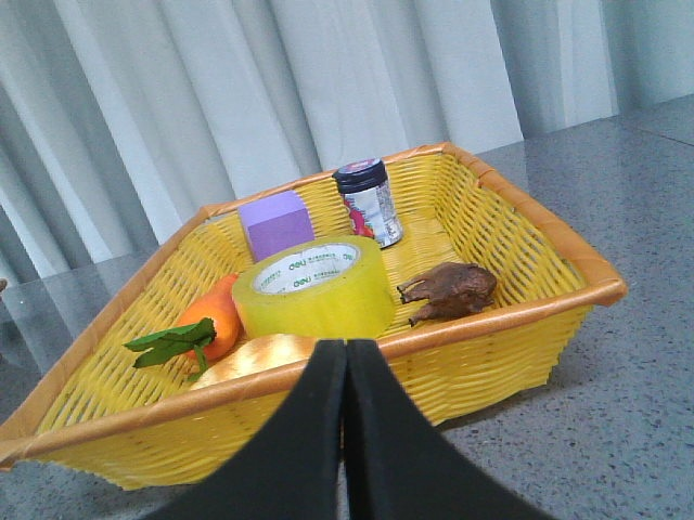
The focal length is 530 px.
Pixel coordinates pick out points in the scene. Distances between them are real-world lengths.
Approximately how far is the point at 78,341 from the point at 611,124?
647mm

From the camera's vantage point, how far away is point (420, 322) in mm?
357

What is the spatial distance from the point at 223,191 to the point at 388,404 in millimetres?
729

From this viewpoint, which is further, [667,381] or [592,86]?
[592,86]

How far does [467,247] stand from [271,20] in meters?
0.440

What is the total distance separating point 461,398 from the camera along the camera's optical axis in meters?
0.253

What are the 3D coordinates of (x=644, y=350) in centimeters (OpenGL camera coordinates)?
(16.0, -5.5, -28.6)

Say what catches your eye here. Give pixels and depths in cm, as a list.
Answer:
- small jar (368, 199): 47.7 cm
- purple block (277, 224): 48.2 cm
- yellow basket (510, 314): 21.5 cm
- tape (316, 286): 34.4 cm
- carrot (215, 315): 37.9 cm

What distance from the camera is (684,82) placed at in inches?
27.31

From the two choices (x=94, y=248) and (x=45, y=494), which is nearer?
(x=45, y=494)

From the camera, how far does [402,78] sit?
2.359 ft

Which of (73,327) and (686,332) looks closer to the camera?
(686,332)

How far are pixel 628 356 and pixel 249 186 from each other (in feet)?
1.846

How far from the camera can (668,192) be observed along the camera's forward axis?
0.458 metres

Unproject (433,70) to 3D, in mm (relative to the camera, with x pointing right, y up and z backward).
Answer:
(118, 231, -702)

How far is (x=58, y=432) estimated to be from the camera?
0.758 ft

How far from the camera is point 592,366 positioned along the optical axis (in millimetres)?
286

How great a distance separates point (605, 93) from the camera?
717mm
